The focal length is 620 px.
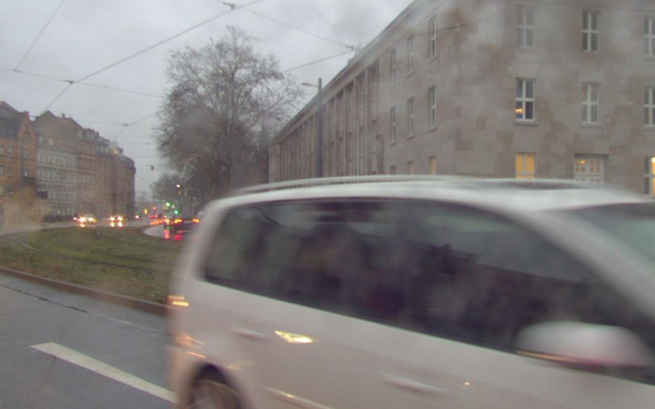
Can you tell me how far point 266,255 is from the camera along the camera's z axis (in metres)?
3.31

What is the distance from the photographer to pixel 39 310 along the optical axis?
964cm

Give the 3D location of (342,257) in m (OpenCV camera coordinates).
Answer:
(0.08, 0.27, 3.23)

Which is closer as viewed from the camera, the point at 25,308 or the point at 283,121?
the point at 25,308

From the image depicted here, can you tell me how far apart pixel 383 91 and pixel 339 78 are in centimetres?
1135

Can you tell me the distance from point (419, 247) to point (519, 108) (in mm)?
33993

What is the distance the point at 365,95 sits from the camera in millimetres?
44195

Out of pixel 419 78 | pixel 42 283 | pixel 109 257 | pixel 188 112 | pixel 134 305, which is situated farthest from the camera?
pixel 188 112

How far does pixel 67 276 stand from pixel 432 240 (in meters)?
12.8

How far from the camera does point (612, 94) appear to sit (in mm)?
30736

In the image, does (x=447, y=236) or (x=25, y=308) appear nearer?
(x=447, y=236)

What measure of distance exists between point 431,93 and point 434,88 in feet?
1.71

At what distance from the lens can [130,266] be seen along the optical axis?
54.5 ft

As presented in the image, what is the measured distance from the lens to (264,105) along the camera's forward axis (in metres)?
59.1

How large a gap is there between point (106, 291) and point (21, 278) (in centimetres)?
408

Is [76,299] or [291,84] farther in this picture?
[291,84]

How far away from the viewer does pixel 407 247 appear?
2709 millimetres

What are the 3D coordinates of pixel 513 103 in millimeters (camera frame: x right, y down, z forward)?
(8902, -4690, 29515)

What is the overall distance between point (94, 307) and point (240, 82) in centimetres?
4679

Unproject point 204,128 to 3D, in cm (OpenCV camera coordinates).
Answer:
(-955, -580, 4883)

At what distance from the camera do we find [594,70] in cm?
3054

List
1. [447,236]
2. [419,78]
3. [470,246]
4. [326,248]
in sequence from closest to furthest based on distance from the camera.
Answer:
[470,246]
[447,236]
[326,248]
[419,78]

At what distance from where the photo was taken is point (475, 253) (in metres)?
2.74
